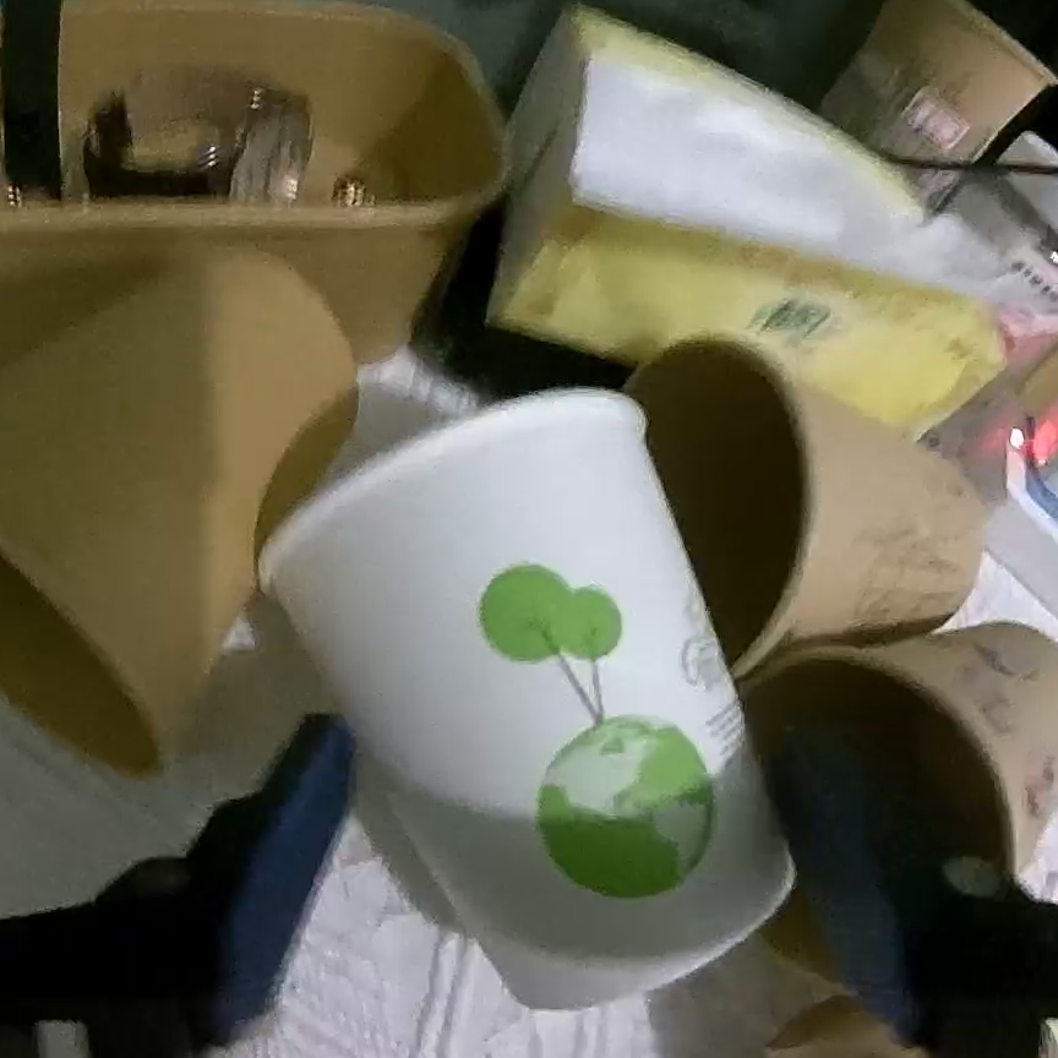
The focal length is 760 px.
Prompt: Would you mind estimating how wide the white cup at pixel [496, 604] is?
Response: approx. 55 millimeters

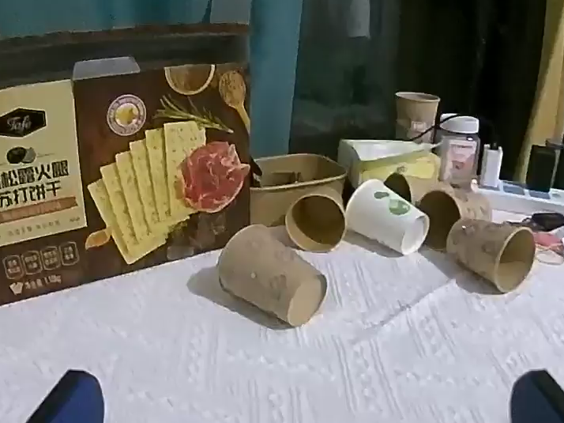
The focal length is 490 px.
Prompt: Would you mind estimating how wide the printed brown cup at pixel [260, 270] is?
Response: approx. 61 millimeters

